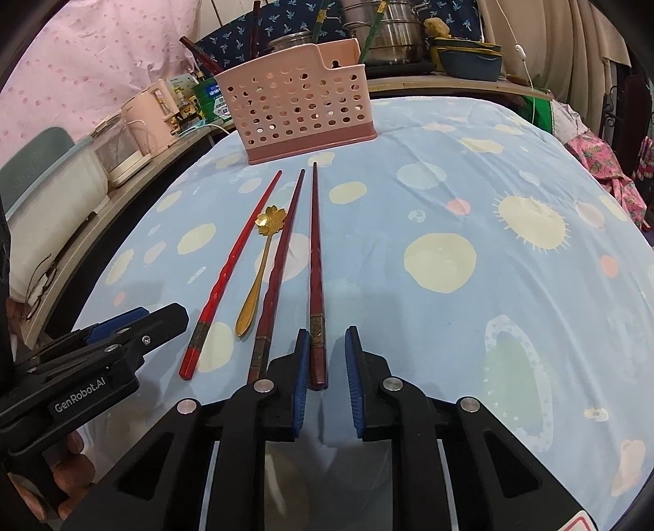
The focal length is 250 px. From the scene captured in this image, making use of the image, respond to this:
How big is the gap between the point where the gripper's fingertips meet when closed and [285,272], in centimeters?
6.0

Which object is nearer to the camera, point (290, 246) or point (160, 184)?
point (290, 246)

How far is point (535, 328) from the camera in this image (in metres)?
0.097

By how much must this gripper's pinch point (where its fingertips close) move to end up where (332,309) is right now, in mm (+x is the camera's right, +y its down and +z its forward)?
(1, -17, 9)

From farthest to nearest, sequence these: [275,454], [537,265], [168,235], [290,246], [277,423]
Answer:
[168,235] > [290,246] > [537,265] > [275,454] > [277,423]

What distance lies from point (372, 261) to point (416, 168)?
123 millimetres

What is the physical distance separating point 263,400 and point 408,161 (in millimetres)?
241

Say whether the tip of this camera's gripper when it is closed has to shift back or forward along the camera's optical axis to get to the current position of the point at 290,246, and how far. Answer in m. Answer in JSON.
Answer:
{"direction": "forward", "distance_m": 0.053}

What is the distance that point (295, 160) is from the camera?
290 millimetres

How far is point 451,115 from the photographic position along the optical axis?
1.053ft

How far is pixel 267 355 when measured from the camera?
0.127 meters

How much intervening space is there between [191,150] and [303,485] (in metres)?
0.767

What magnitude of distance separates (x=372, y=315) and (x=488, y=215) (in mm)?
116

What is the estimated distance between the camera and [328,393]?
0.354 ft

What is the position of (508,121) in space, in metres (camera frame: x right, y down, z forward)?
(0.298, -0.253, 0.282)

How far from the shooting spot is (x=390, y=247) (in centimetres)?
15.8

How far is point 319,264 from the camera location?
16.1 centimetres

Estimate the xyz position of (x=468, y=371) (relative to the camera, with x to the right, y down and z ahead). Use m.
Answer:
(0.064, 0.044, 0.098)

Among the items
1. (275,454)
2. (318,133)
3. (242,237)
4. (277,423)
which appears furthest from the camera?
(318,133)

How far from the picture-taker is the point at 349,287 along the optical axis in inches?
5.74

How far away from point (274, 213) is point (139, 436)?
0.200 m

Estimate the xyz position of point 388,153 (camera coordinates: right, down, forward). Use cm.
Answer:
(6.5, -13.1, 24.8)

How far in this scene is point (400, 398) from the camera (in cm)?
6.8

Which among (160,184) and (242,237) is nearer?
(242,237)

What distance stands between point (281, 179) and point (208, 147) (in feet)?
2.019

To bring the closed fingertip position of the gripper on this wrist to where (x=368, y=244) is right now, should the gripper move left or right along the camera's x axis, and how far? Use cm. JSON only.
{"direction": "right", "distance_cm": 2.5}

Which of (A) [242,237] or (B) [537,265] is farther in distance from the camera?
(A) [242,237]
